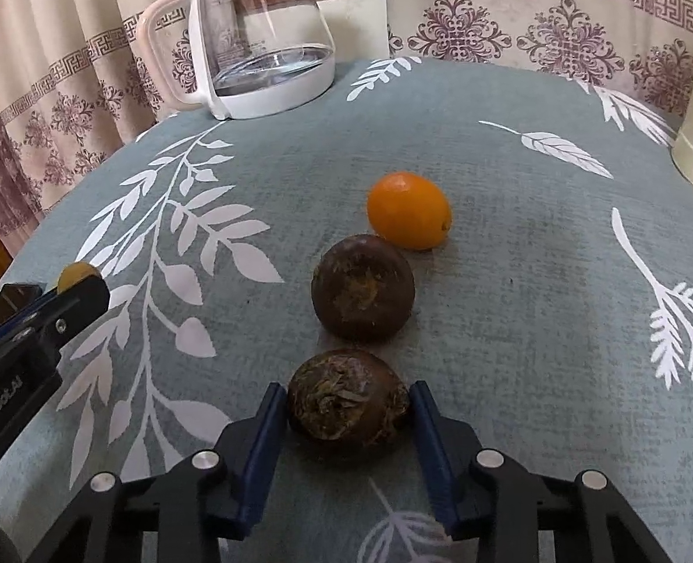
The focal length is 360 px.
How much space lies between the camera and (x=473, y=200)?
0.625 feet

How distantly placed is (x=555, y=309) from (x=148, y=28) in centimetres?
38.2

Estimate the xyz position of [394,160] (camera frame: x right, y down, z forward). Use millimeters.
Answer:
(32, -80, 227)

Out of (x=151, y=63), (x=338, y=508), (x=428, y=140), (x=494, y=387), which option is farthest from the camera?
(x=151, y=63)

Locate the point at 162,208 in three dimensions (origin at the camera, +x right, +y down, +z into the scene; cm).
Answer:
(-13.6, -5.5, 23.7)

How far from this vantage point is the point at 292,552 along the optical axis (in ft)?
0.303

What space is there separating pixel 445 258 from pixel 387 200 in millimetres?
39

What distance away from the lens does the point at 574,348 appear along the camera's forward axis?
124 mm

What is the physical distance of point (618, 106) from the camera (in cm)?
26.6

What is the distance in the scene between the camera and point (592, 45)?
0.298 meters

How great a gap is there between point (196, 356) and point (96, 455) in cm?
7.1

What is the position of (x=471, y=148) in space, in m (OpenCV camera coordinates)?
(0.086, -0.093, 0.226)

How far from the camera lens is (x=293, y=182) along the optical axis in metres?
0.227

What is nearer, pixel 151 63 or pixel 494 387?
pixel 494 387

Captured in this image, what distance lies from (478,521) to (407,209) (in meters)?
0.128

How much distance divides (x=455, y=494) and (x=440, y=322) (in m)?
0.086

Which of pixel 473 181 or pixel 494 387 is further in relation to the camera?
pixel 473 181

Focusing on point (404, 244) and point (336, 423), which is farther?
point (404, 244)

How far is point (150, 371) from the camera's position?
0.148 m

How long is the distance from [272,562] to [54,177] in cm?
128.1

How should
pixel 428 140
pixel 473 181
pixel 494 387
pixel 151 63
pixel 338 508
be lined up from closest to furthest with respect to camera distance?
pixel 338 508 → pixel 494 387 → pixel 473 181 → pixel 428 140 → pixel 151 63

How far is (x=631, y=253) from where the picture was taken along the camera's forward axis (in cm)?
14.7

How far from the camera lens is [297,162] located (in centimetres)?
24.4
